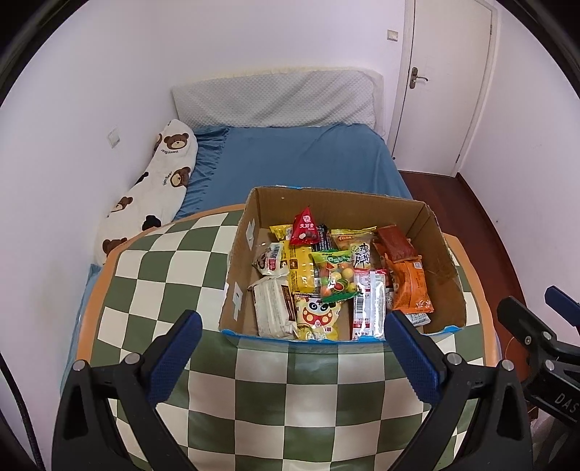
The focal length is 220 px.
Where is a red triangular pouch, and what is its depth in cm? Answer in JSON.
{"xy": [306, 226], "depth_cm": 36.2}
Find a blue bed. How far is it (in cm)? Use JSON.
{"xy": [300, 163], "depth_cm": 117.8}
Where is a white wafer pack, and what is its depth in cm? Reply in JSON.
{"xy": [272, 308], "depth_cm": 31.0}
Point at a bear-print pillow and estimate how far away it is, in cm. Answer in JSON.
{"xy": [152, 202], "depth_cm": 94.7}
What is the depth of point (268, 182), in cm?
110.2
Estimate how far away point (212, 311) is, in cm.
34.2
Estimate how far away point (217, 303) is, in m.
0.350
